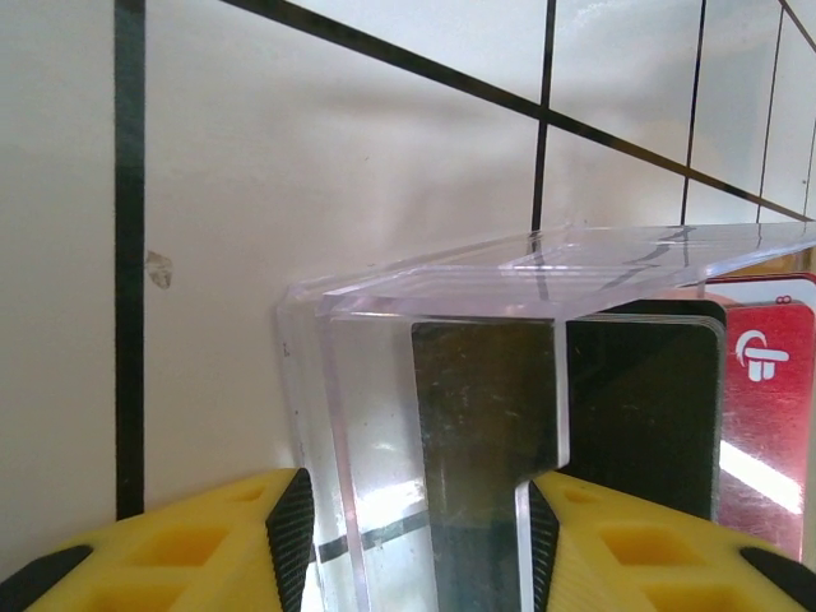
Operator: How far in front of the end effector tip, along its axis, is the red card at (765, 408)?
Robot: 11 millimeters
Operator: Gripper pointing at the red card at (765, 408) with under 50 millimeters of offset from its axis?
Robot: No
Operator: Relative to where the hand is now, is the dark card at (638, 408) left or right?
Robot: Right
